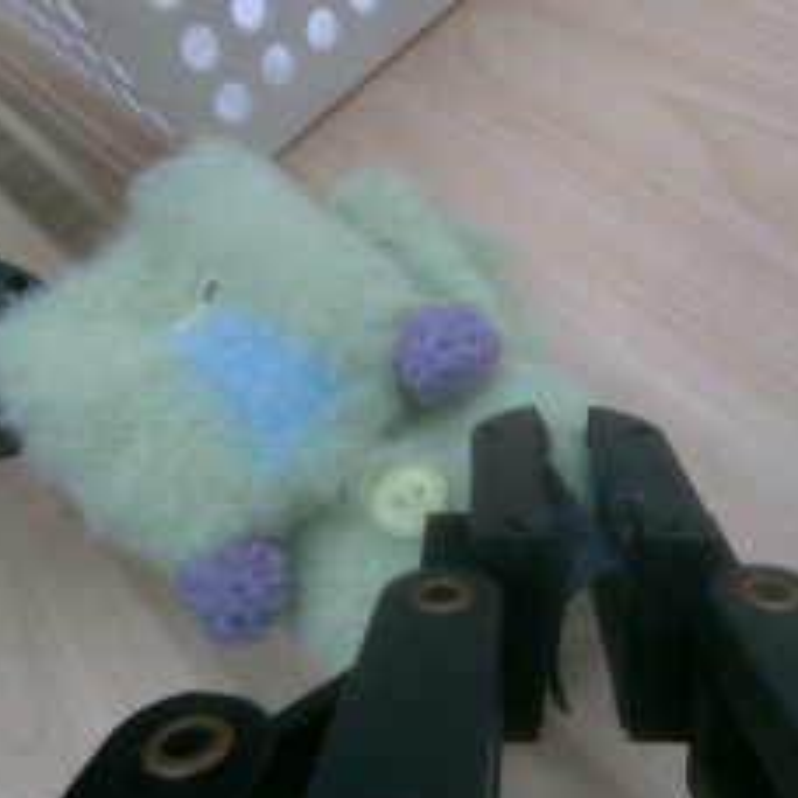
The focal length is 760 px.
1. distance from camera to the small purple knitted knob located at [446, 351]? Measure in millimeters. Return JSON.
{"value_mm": 93}
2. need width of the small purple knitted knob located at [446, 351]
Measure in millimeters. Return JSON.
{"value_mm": 12}
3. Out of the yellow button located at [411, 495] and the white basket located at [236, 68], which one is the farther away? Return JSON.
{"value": "white basket"}
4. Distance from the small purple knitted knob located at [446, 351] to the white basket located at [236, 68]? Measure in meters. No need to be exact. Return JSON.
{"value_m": 0.13}
